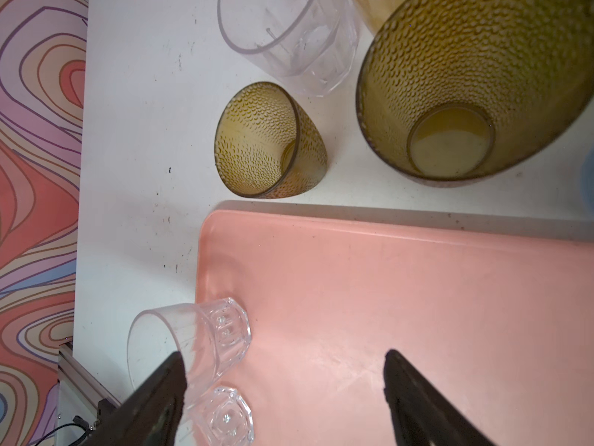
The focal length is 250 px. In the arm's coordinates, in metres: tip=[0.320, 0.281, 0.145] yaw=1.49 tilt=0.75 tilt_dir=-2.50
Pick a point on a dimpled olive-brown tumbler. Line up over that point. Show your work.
Dimpled olive-brown tumbler: pixel (436, 106)
Spot straight below the gripper: (366, 299)
Error right in the image ≈ 0.053 m
Error up in the image ≈ 0.133 m
Image right, in the arm's axes = (cos(yaw), sin(yaw)) = (cos(1.49), sin(1.49)) = (0.081, 0.997)
Image up, in the arm's axes = (-sin(yaw), cos(yaw)) = (-0.997, 0.081)
Move = error right × image right + error up × image up = 0.053 × (0.081, 0.997) + 0.133 × (-0.997, 0.081) = (-0.128, 0.064) m
Target = tip + move = (0.320, 0.281) + (-0.128, 0.064) = (0.192, 0.345) m
Distance to move = √((-0.128)² + 0.064²) = 0.143 m
Already lined up (within 0.02 m)? 0.143 ≥ 0.02, so no
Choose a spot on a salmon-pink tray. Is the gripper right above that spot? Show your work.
Salmon-pink tray: pixel (518, 319)
Spot straight below the gripper: (366, 299)
Error right in the image ≈ 0.092 m
Error up in the image ≈ -0.001 m
Image right, in the arm's axes = (cos(yaw), sin(yaw)) = (cos(1.49), sin(1.49)) = (0.081, 0.997)
Image up, in the arm's axes = (-sin(yaw), cos(yaw)) = (-0.997, 0.081)
Move = error right × image right + error up × image up = 0.092 × (0.081, 0.997) + (-0.001) × (-0.997, 0.081) = (0.008, 0.092) m
Target = tip + move = (0.320, 0.281) + (0.008, 0.092) = (0.328, 0.373) m
Distance to move = √(0.008² + 0.092²) = 0.092 m
Lined up (within 0.02 m)? 0.092 ≥ 0.02, so no
